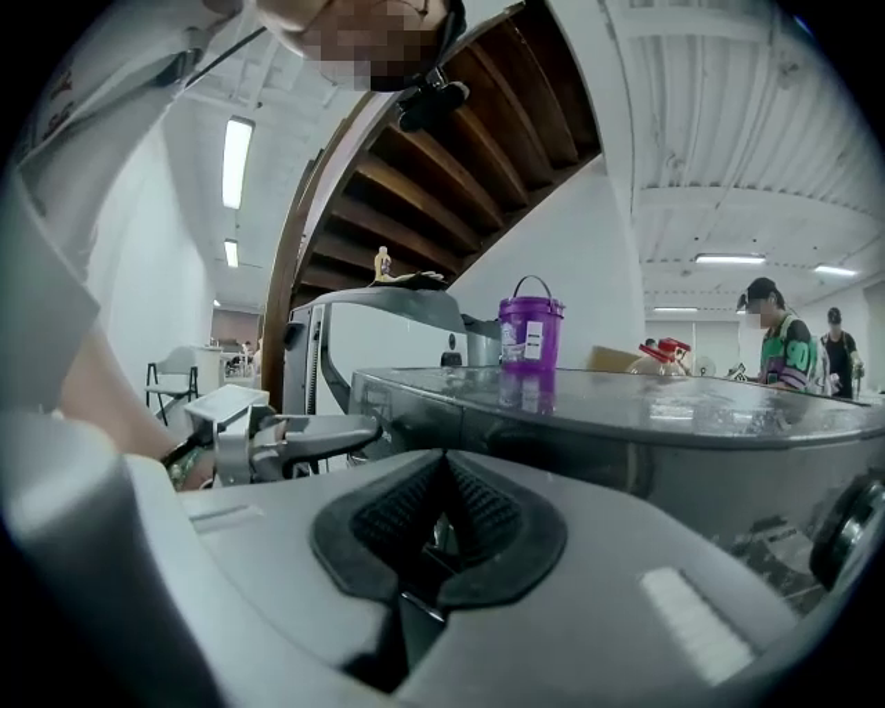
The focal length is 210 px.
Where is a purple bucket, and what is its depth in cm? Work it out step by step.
Pixel: (530, 321)
Edges: (502, 323), (559, 323)
Span in the image = 559 - 502 = 57 px
True span ≈ 13.6 cm
Depth = focal length × true span / span in the image = 210 × 13.6 / 57 = 50.1 cm
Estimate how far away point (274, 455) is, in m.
0.121
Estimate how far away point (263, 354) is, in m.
1.111
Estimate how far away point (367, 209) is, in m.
1.125
